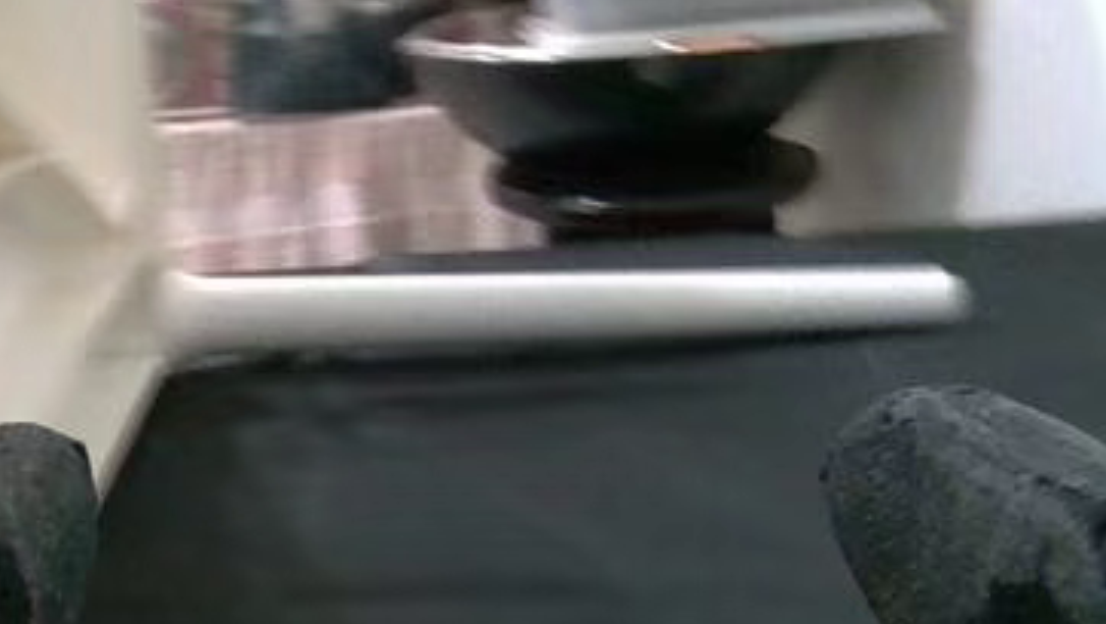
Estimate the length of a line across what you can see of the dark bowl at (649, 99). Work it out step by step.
Actual span ~ 30.8 cm
Opposite edges: (413, 71), (783, 116)
Span in pixels = sqrt((783 - 413)**2 + (116 - 71)**2) = 373 px
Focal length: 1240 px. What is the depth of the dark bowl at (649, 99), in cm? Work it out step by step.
Distance = focal length * actual span / span in pixels = 1240 * 30.8 / 373 = 102.4 cm
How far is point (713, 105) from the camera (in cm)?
98.5
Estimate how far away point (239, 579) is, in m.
0.387
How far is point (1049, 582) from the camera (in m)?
0.072
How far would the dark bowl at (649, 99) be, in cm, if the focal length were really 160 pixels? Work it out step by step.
Distance = focal length * actual span / span in pixels = 160 * 30.8 / 373 = 13.2 cm
